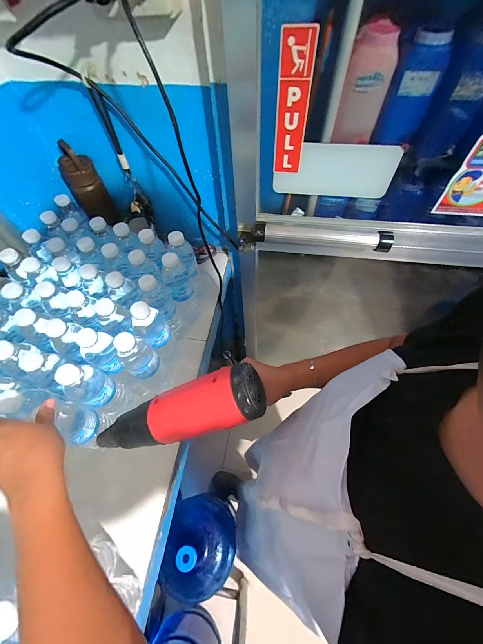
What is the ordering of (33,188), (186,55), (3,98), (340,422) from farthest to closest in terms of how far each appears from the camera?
1. (33,188)
2. (3,98)
3. (186,55)
4. (340,422)

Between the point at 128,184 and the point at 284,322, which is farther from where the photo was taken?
the point at 284,322

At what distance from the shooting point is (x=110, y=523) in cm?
46.5

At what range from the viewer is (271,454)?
37.3cm

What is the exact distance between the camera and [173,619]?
3.039 feet

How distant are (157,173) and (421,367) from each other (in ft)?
2.12

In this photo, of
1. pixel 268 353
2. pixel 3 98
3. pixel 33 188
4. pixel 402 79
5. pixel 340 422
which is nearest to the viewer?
pixel 340 422

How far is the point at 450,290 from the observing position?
1.71 m

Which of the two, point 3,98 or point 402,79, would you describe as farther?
point 402,79

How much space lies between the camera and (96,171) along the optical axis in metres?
0.62

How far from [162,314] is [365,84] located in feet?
4.24

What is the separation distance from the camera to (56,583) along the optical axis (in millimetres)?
214

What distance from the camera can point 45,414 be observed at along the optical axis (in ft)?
1.12

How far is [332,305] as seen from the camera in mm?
1754

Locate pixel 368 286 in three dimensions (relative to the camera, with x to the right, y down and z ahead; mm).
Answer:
(868, -240, 1786)

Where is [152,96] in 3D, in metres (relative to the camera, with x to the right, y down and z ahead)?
(-0.165, -0.417, 0.483)

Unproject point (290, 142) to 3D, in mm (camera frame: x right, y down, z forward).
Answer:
(90, -327, 475)

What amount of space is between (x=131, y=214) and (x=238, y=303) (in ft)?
1.58

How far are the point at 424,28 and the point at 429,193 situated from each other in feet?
2.09

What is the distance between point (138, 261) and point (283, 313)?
4.199ft

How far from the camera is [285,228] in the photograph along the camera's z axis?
0.58m

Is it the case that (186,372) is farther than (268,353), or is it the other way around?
(268,353)

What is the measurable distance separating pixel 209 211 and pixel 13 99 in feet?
1.41
